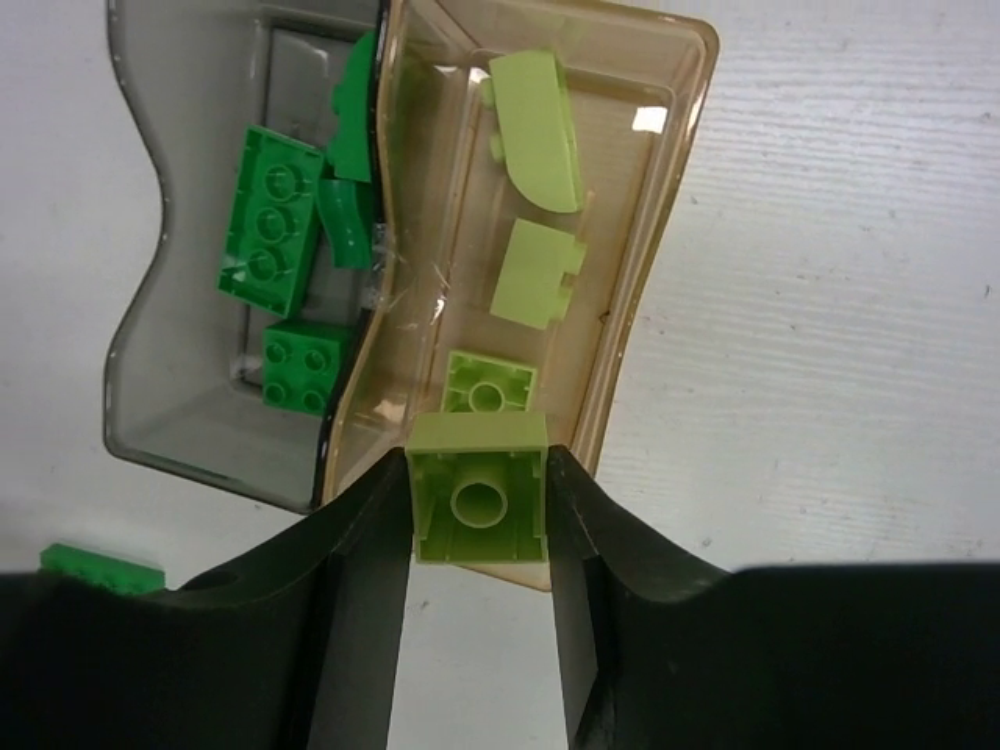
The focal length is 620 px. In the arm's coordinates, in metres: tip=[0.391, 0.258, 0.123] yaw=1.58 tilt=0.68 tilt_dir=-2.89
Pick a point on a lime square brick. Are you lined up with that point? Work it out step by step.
Lime square brick: pixel (480, 505)
Where the gripper would land, going straight down: (481, 459)
Error right in the picture ≈ 0.001 m
Error up in the picture ≈ -0.009 m
Picture right, in the arm's axes = (cos(yaw), sin(yaw)) = (cos(1.58), sin(1.58)) = (-0.009, 1.000)
Picture up, in the arm's axes = (-sin(yaw), cos(yaw)) = (-1.000, -0.009)
Move = error right * picture right + error up * picture up = 0.001 * (-0.009, 1.000) + (-0.009) * (-1.000, -0.009) = (0.009, 0.001) m
Target = tip + move = (0.391, 0.258) + (0.009, 0.001) = (0.400, 0.259) m
Length of the move = sqrt(0.009^2 + 0.001^2) = 0.009 m
Lined up (within 0.02 m)? 0.009 < 0.02, so yes
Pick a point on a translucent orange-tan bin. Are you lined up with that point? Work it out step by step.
Translucent orange-tan bin: pixel (644, 263)
Where the gripper would land, going straight down: (481, 459)
Error right in the picture ≈ 0.038 m
Error up in the picture ≈ 0.044 m
Picture right, in the arm's axes = (cos(yaw), sin(yaw)) = (cos(1.58), sin(1.58)) = (-0.009, 1.000)
Picture up, in the arm's axes = (-sin(yaw), cos(yaw)) = (-1.000, -0.009)
Move = error right * picture right + error up * picture up = 0.038 * (-0.009, 1.000) + 0.044 * (-1.000, -0.009) = (-0.044, 0.038) m
Target = tip + move = (0.391, 0.258) + (-0.044, 0.038) = (0.347, 0.296) m
Length of the move = sqrt((-0.044)^2 + 0.038^2) = 0.058 m
Lined up (within 0.02 m)? 0.058 >= 0.02, so no
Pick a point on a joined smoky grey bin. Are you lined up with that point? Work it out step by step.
Joined smoky grey bin: pixel (157, 358)
Where the gripper would land, going straight down: (481, 459)
Error right in the picture ≈ -0.129 m
Error up in the picture ≈ 0.013 m
Picture right, in the arm's axes = (cos(yaw), sin(yaw)) = (cos(1.58), sin(1.58)) = (-0.009, 1.000)
Picture up, in the arm's axes = (-sin(yaw), cos(yaw)) = (-1.000, -0.009)
Move = error right * picture right + error up * picture up = -0.129 * (-0.009, 1.000) + 0.013 * (-1.000, -0.009) = (-0.012, -0.129) m
Target = tip + move = (0.391, 0.258) + (-0.012, -0.129) = (0.379, 0.129) m
Length of the move = sqrt((-0.012)^2 + (-0.129)^2) = 0.130 m
Lined up (within 0.02 m)? 0.130 >= 0.02, so no
